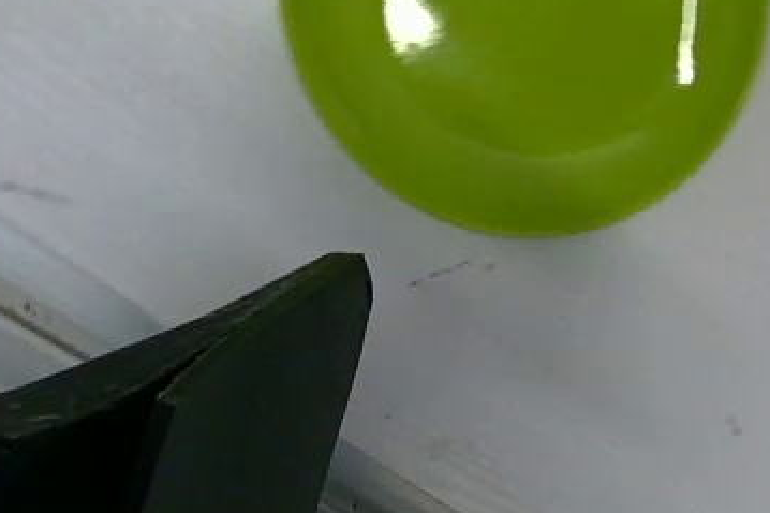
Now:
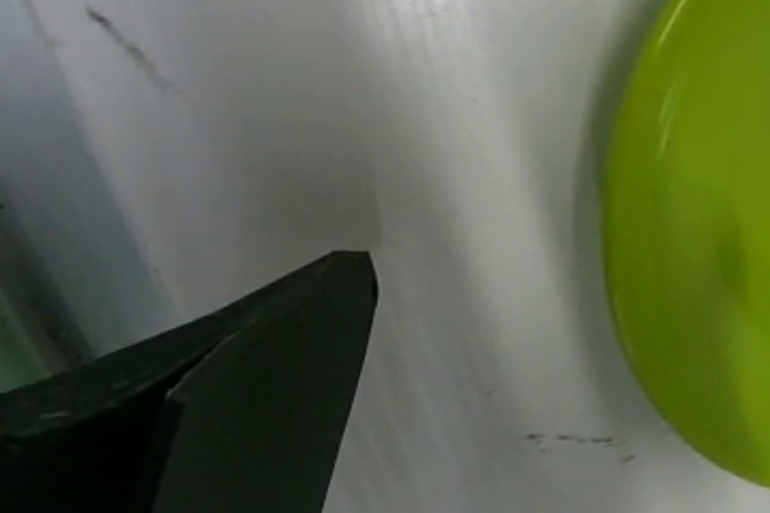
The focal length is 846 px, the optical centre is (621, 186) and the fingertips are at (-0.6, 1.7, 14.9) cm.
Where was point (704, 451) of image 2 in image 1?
[546, 235]
